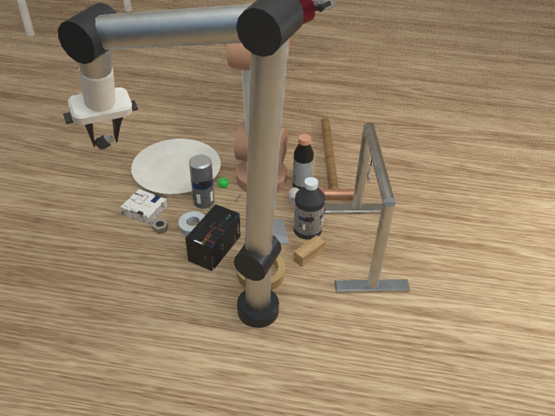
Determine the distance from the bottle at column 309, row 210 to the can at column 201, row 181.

0.27 m

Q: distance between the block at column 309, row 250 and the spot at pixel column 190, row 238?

0.26 m

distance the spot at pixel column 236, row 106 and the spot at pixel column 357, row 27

0.70 m

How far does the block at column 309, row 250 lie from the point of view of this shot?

1.29 m

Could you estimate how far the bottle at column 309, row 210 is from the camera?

1.29 m

